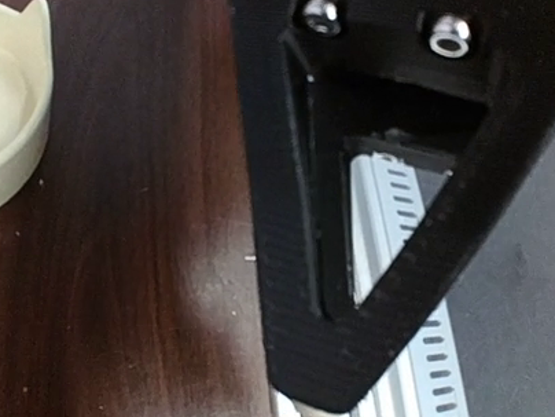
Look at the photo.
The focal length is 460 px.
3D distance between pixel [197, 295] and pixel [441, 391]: 6.2 inches
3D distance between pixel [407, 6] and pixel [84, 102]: 9.2 inches
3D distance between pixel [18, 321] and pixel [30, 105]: 4.4 inches
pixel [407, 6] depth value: 2.5 inches
